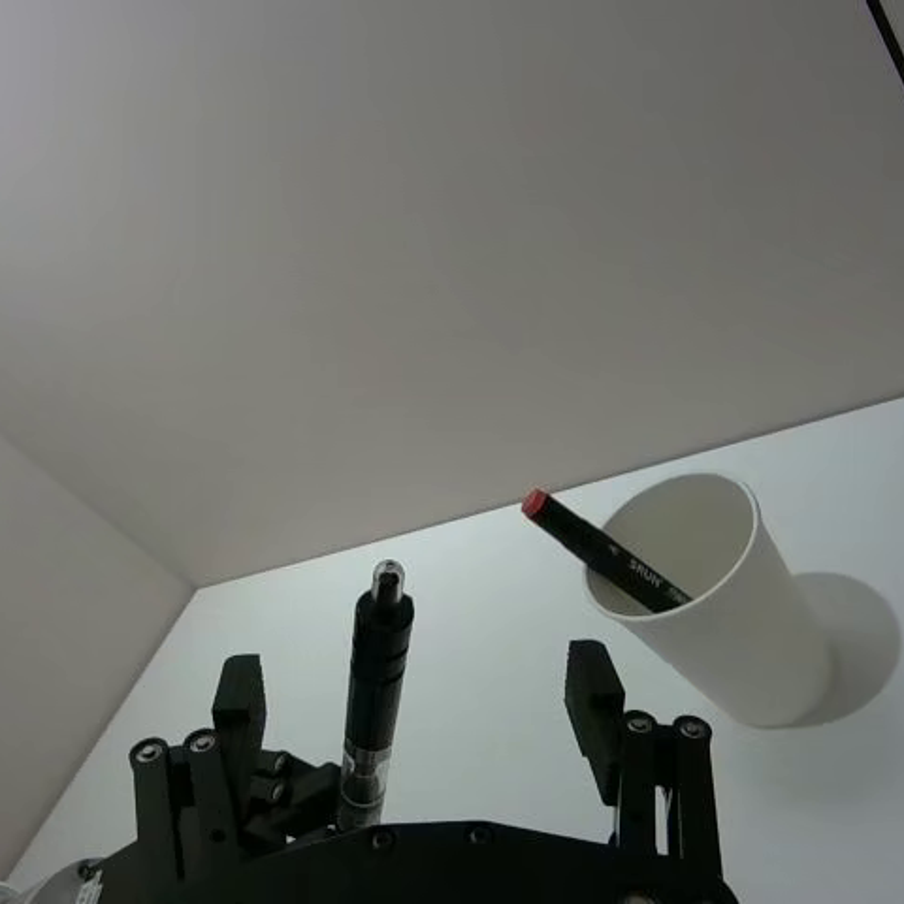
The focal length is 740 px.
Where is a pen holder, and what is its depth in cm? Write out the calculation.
Pixel: (746, 641)
Opposite edges: (621, 506), (829, 674)
Size in the image = √((829 − 621)² + (674 − 506)²) = 267 px
Physical size ≈ 12.7 cm
Depth = focal length × physical size ÷ size in the image = 740 × 12.7 ÷ 267 = 35.2 cm
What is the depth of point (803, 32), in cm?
34.3
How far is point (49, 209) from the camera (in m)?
0.612
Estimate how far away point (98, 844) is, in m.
0.756
